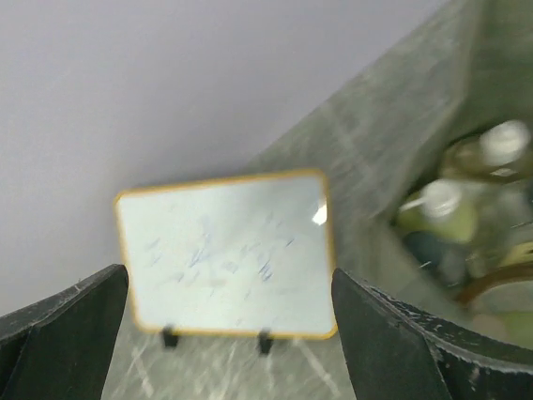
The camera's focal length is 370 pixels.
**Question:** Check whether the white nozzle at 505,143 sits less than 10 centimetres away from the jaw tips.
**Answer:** no

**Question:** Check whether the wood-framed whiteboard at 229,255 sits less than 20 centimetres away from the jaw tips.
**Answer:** no

